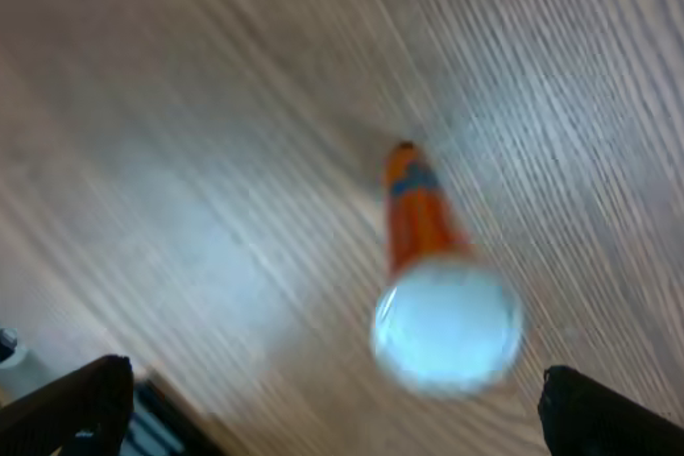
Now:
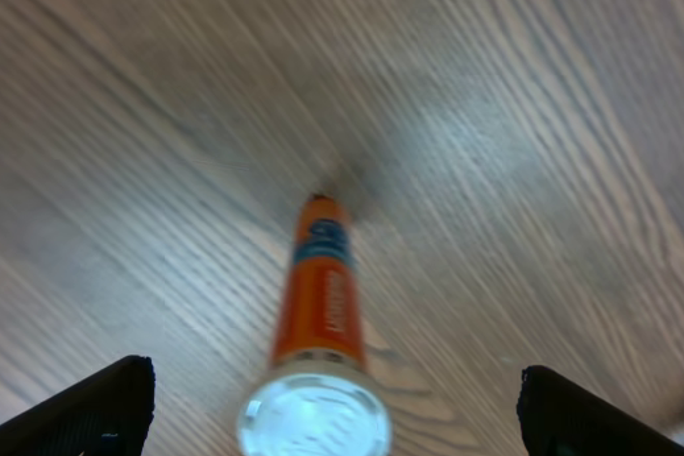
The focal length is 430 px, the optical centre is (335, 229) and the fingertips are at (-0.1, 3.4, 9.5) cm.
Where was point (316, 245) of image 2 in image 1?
[416, 180]
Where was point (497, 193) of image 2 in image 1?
[589, 158]
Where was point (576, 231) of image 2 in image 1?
[666, 206]
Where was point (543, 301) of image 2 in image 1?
[618, 275]
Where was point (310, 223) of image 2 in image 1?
[403, 164]
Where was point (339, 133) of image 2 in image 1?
[438, 82]
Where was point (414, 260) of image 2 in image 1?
[493, 219]
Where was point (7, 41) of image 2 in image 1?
out of view
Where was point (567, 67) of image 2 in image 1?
out of view
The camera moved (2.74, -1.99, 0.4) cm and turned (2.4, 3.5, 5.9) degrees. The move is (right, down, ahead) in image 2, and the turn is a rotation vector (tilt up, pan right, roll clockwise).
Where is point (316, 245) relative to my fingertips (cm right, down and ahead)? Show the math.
In image 1: (416, 180)
Lens distortion: small
Without the rotation = (416, 180) rotated by (-2.4, -3.5, -5.9) degrees = (384, 192)
Shift in x = 384 - 316 = 68 px
Pixels from centre = 384 - 335 = 49 px
Depth = (focal length * move right - pixels from centre * move ahead) / shift = (430 * 2.74 - 49 * 0.4) / 68 = (1178.2 - 19.6) / 68 = 1158.6 / 68 = 17.0 cm
Right of the camera = (x - centre x) * depth / focal length = (316 - 335) * 17.0 / 430 = -0.8 cm
Down from the camera = (y - centre y) * depth / focal length = (245 - 229) * 17.0 / 430 = 0.6 cm
From the fingertips = (right, down, depth) - fingertips = (-0.8, 0.6, 17.0) - (-0.1, 3.4, 9.5) = (-0.7, -2.8, 7.5) cm
Between the fingers? no
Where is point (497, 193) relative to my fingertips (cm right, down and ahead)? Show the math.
In image 1: (589, 158)
Lens distortion: small
Without the rotation = (589, 158) rotated by (-2.4, -3.5, -5.9) degrees = (546, 155)
Shift in x = 546 - 497 = 49 px
Pixels from centre = 546 - 335 = 211 px
Depth = (focal length * move right - pixels from centre * move ahead) / shift = (430 * 2.74 - 211 * 0.4) / 49 = (1178.2 - 84.4) / 49 = 1093.8 / 49 = 22.3 cm
Right of the camera = (x - centre x) * depth / focal length = (497 - 335) * 22.3 / 430 = 8.4 cm
Down from the camera = (y - centre y) * depth / focal length = (193 - 229) * 22.3 / 430 = -1.9 cm
From the fingertips = (right, down, depth) - fingertips = (8.4, -1.9, 22.3) - (-0.1, 3.4, 9.5) = (8.5, -5.3, 12.8) cm
Between the fingers? no
